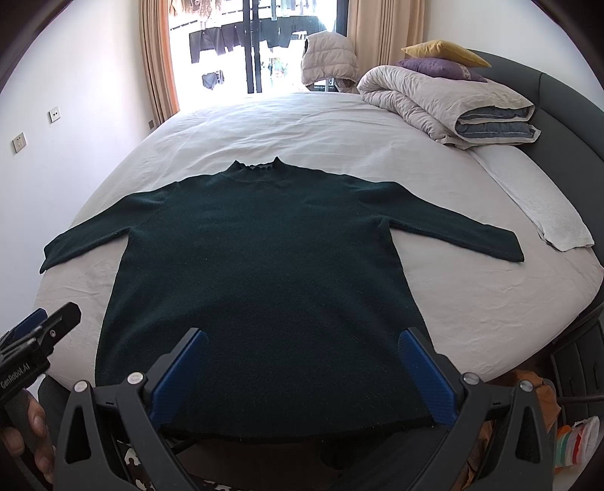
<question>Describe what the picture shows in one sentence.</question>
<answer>A dark green long-sleeved sweater lies spread out on a bed with pale sheets, with gripper jaws with blue pads in the foreground and folded bedding and a bright window behind.</answer>
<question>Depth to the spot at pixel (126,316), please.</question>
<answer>around 23.6 cm</answer>
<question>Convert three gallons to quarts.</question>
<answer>12 quarts</answer>
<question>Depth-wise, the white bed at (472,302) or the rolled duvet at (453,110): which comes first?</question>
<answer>the white bed</answer>
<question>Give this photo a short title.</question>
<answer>Sweater Laid Out on a Bed</answer>
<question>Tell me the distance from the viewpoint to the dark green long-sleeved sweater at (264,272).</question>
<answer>around 29.4 cm</answer>
